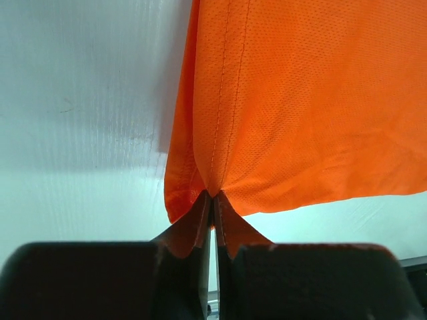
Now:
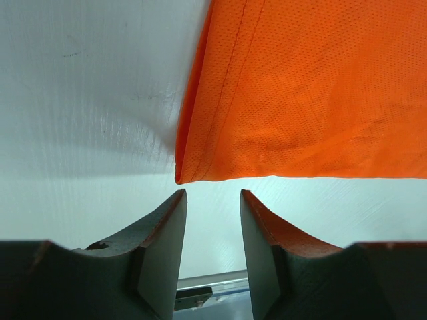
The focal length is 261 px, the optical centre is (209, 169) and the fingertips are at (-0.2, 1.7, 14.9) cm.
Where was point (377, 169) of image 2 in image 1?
[352, 190]
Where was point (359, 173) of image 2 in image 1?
[336, 196]
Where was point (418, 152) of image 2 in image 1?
[386, 171]
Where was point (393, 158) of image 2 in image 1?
[364, 179]
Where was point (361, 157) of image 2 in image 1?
[335, 183]
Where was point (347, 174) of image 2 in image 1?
[326, 199]
